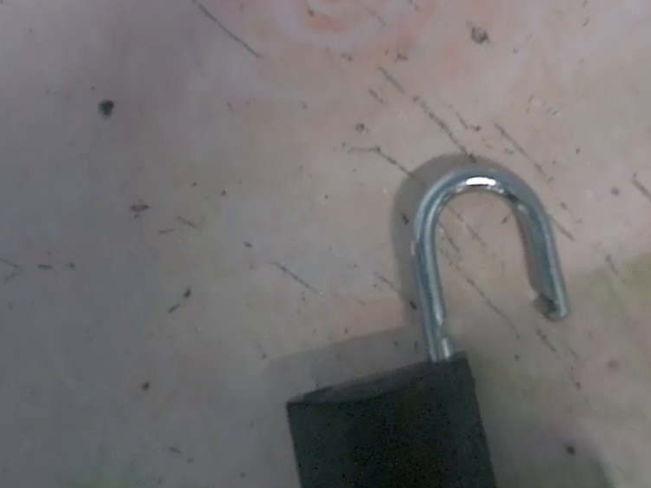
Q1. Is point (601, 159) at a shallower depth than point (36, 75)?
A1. yes

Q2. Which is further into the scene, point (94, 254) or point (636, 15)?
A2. point (94, 254)

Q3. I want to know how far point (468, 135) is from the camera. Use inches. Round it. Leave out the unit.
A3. 4

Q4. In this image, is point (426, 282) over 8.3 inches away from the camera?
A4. no

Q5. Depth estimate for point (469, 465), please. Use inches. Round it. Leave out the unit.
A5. 4

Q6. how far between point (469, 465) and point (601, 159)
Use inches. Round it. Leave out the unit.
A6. 2

